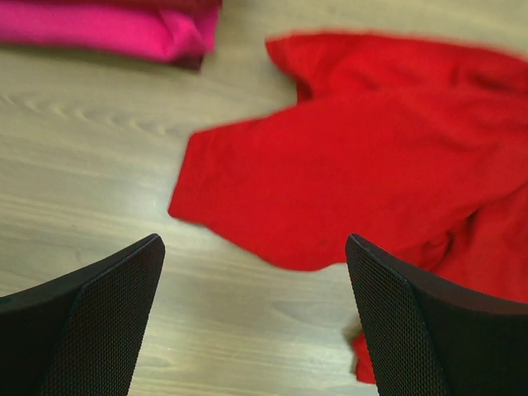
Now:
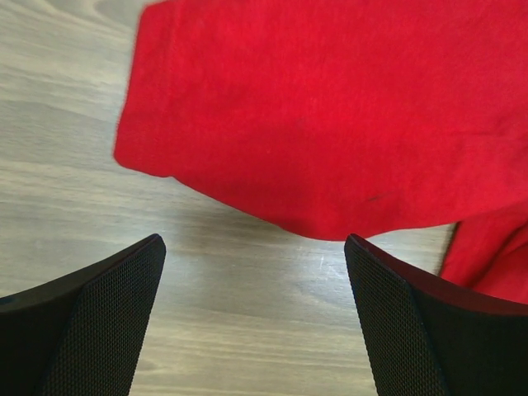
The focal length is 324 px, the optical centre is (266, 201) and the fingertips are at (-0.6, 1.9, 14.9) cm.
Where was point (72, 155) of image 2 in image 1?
[138, 211]
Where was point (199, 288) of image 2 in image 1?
[205, 303]
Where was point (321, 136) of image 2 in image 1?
[289, 204]
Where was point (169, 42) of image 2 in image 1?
[206, 152]
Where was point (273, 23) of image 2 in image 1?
[271, 139]
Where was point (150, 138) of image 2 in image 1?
[190, 202]
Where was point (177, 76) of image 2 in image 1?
[209, 169]
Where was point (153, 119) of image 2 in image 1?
[193, 192]
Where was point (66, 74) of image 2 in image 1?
[142, 164]
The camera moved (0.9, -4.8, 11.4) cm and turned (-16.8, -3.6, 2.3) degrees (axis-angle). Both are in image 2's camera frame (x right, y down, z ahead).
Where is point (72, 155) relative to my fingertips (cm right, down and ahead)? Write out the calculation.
In image 1: (138, 211)
Lens distortion: small
Corrected for the turn = (138, 211) rotated by (16.8, 3.6, -2.3) degrees = (156, 120)
Disparity in x = 156 - 72 = 84 px
Pixels from centre = 156 - 266 = -110 px
Depth = (focal length · move right - pixels from centre · move ahead) / disparity = (324 · 0.9 - (-110) · 11.4) / 84 = (291.6 - (-1254)) / 84 = 1545.6 / 84 = 18.4 cm
Right of the camera ≈ -11.2 cm
Down from the camera ≈ -2.7 cm
From the fingertips = (right, down, depth) - fingertips = (-11.2, -2.7, 18.4) - (-0.6, 1.9, 14.9) = (-10.6, -4.6, 3.5) cm
Between the fingers? no
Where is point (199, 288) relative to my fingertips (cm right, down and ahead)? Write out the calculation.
In image 1: (205, 303)
Lens distortion: small
Corrected for the turn = (205, 303) rotated by (16.8, 3.6, -2.3) degrees = (230, 206)
Disparity in y = 206 - 288 = -82 px
Pixels from centre = 206 - 201 = 5 px
Depth = (focal length · move down - pixels from centre · move ahead) / disparity = (324 · (-4.8) - 5 · 11.4) / (-82) = (-1555.2 - 57) / (-82) = -1612.2 / (-82) = 19.7 cm
Right of the camera = (x - centre x) · depth / focal length = (199 - 266) · 19.7 / 324 = -4.1 cm
Down from the camera = (y - centre y) · depth / focal length = (288 - 201) · 19.7 / 324 = 5.3 cm
From the fingertips = (right, down, depth) - fingertips = (-4.1, 5.3, 19.7) - (-0.6, 1.9, 14.9) = (-3.5, 3.4, 4.8) cm
Between the fingers? no
